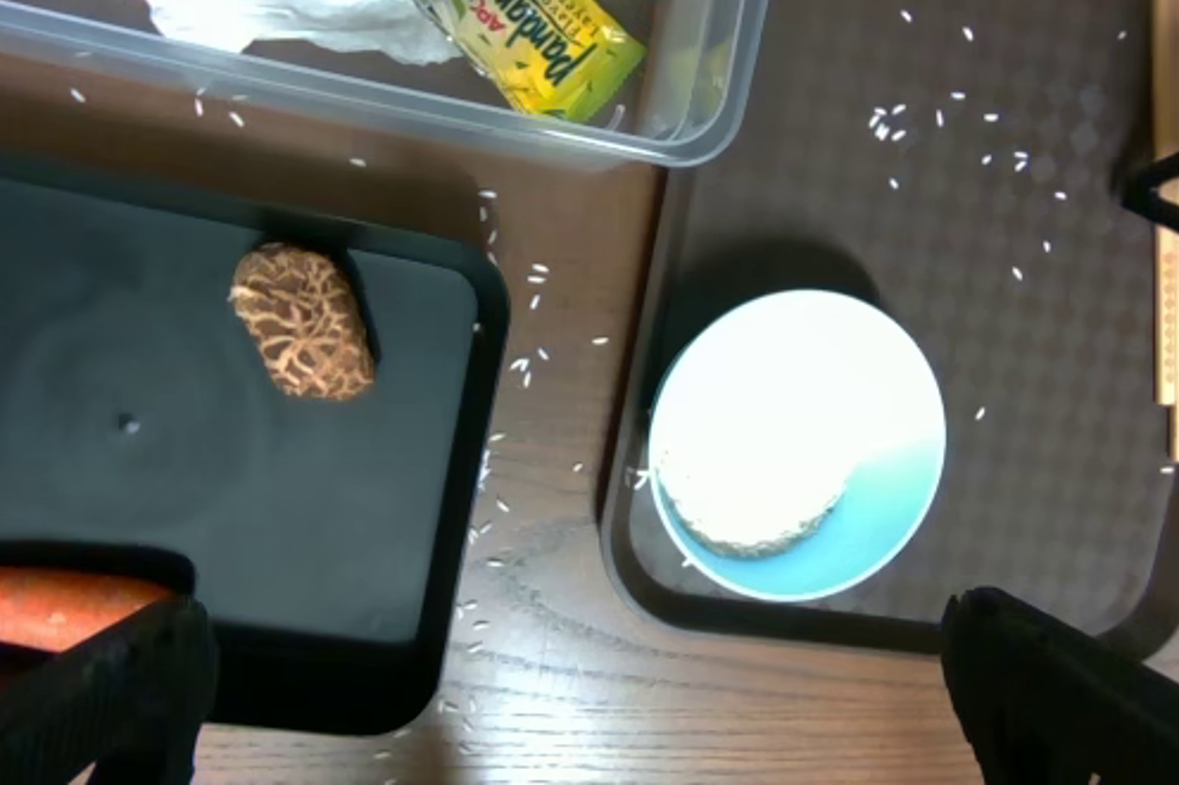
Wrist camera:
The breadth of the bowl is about 5 inches.
